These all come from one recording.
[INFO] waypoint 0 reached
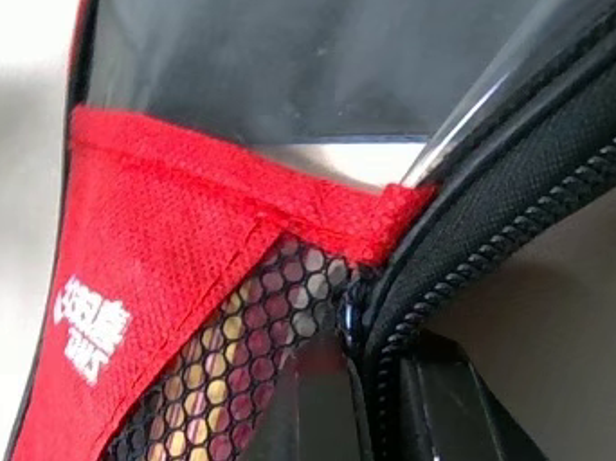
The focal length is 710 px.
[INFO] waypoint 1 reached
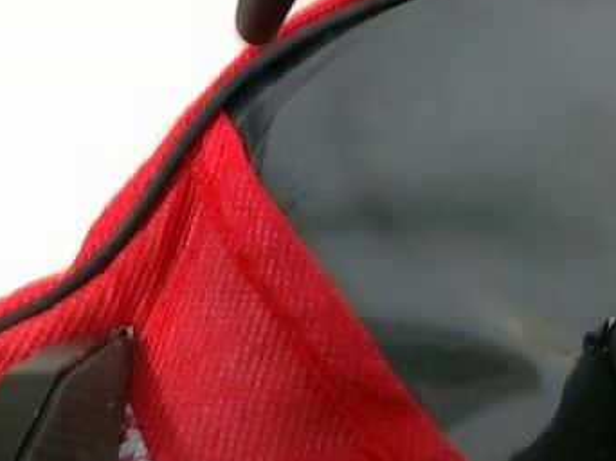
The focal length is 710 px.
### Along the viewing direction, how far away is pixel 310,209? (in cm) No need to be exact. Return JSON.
{"estimate_cm": 11}

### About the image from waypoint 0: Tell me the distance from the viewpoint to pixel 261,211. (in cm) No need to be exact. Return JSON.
{"estimate_cm": 10}

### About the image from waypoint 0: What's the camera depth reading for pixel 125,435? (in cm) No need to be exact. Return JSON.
{"estimate_cm": 12}

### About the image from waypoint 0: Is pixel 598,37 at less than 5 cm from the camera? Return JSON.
{"estimate": false}

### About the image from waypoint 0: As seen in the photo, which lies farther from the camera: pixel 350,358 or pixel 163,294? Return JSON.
{"estimate": "pixel 163,294"}

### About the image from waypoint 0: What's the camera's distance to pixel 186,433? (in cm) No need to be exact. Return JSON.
{"estimate_cm": 10}

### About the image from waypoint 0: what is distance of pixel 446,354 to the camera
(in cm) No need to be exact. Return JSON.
{"estimate_cm": 8}

